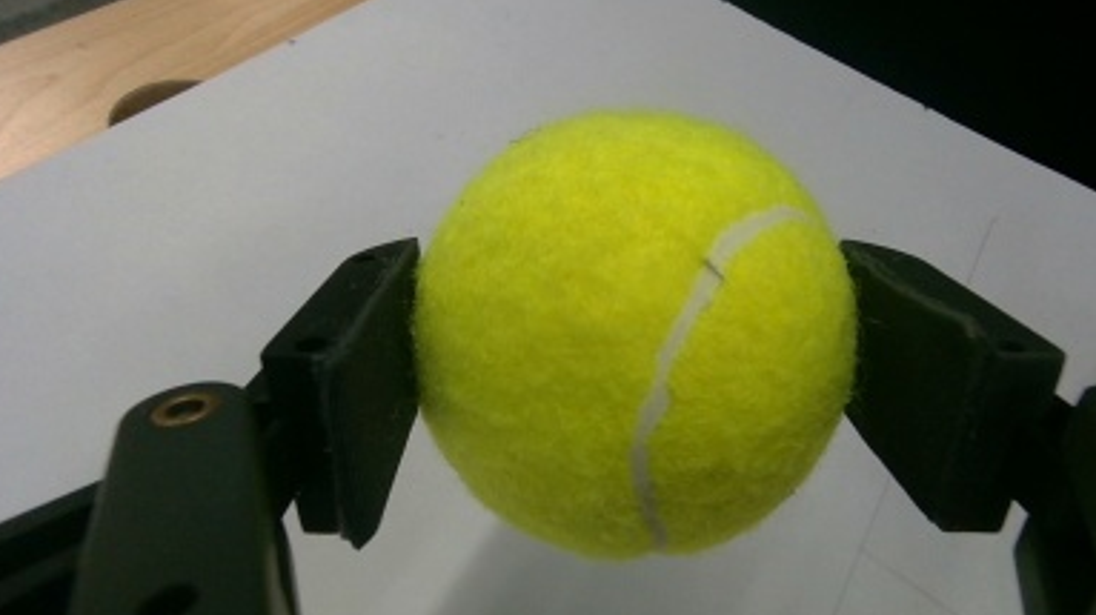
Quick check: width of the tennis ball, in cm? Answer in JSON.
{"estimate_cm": 5}
